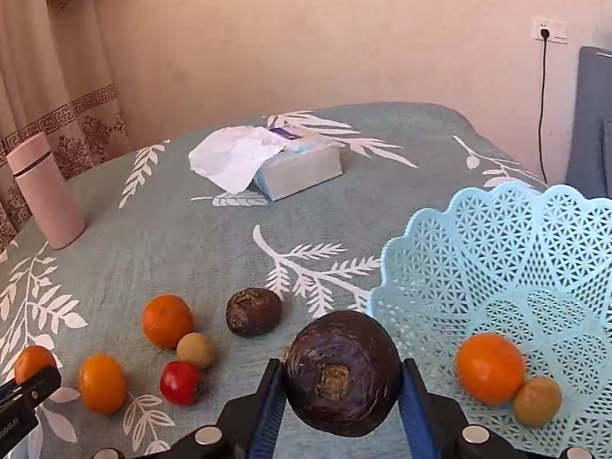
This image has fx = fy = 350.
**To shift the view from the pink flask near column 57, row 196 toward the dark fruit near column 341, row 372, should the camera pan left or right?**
Right.

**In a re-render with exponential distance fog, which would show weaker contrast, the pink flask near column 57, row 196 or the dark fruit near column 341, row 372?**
The pink flask.

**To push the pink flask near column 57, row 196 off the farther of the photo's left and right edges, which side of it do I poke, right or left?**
Left.

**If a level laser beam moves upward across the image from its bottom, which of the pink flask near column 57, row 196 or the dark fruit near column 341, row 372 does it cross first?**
The dark fruit.

